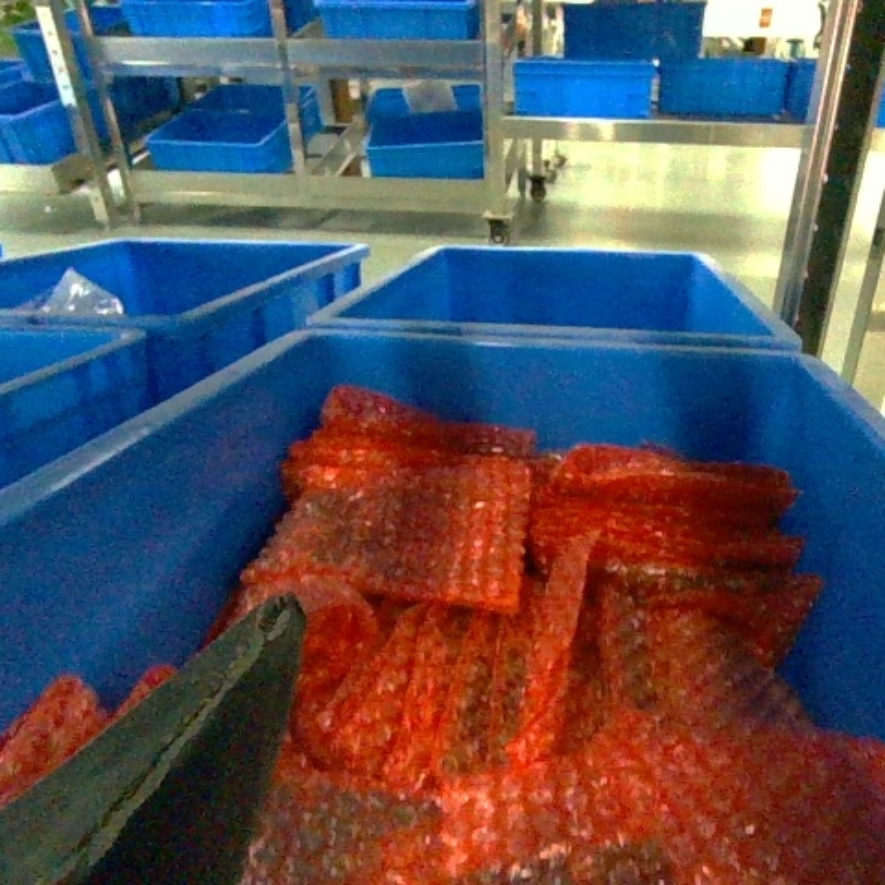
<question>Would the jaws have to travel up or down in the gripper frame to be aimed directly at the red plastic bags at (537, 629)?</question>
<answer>down</answer>
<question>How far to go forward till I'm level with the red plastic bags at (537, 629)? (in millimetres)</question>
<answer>167 mm</answer>
